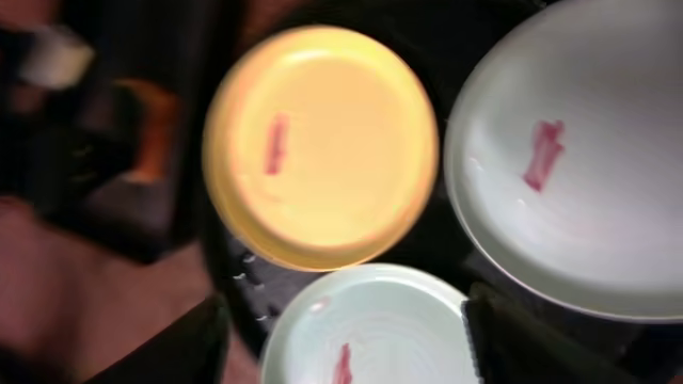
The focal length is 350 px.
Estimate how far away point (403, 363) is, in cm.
25.6
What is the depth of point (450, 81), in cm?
24.6
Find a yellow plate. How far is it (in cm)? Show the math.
Position in the image: (320, 149)
Edge pixels: (321, 26), (321, 271)
Span in pixels = 271 - 26 = 245 px
Physical span ≈ 18.7 cm
Depth = focal length · physical span / span in pixels = 350 · 18.7 / 245 = 26.7 cm
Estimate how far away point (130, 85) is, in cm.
32.3
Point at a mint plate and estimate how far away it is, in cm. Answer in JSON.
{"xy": [368, 332], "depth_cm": 26.6}
